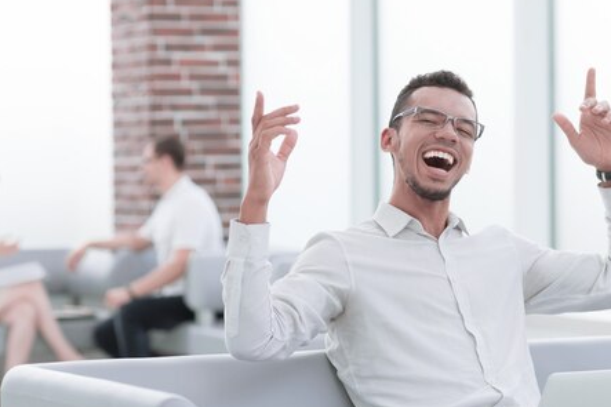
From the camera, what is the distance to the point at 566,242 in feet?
31.2

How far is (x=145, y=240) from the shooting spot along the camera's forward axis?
11.2 m

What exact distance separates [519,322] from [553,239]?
4961 millimetres

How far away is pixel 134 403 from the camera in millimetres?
3723

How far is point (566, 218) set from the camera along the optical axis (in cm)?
949

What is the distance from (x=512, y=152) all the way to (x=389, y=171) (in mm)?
1475

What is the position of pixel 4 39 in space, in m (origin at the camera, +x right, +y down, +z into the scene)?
(-1.85, -1.01, 12.98)

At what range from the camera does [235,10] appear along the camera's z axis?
12.6 meters

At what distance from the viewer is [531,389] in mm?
4583

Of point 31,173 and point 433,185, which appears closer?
point 433,185

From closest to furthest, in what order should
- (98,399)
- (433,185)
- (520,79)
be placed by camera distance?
(98,399), (433,185), (520,79)

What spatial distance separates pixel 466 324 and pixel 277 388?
427 mm

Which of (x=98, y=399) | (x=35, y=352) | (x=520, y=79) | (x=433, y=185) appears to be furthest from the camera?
(x=35, y=352)

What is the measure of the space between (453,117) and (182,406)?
1.21 m

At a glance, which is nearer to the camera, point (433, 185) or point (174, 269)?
point (433, 185)

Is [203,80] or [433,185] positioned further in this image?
[203,80]

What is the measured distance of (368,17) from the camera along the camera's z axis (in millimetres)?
11248

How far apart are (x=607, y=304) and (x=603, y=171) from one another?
0.31m

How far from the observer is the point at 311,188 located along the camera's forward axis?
12.1 m

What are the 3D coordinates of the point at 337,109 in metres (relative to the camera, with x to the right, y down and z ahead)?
(0.18, -0.52, 11.73)

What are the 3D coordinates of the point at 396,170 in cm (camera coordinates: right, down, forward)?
(20, -7, 467)

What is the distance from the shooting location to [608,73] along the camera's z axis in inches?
358

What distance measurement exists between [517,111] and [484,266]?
4.94m
